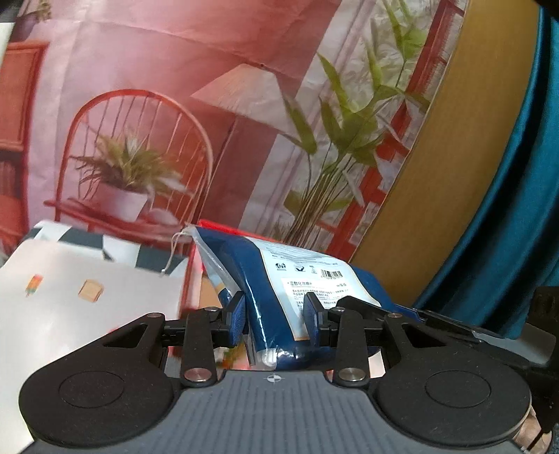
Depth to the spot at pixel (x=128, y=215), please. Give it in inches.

23.1 in

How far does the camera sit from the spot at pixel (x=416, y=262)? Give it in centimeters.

73.7 cm

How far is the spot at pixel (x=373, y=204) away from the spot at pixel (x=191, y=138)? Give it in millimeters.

522 mm

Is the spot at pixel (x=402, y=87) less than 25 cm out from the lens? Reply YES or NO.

NO

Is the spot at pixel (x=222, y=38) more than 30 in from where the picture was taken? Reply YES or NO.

NO

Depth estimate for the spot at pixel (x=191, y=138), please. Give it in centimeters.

52.9 cm

